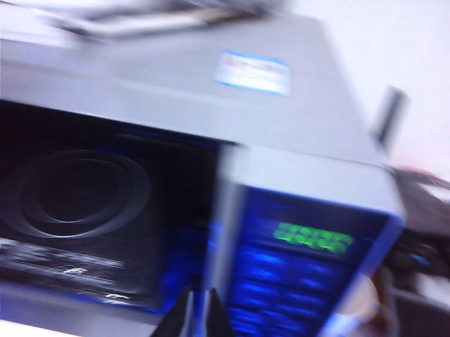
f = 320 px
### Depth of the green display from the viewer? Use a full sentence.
The estimated depth of the green display from the camera is 15.5 cm.

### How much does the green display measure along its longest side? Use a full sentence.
The span of the green display along its longest direction is 3.6 cm.

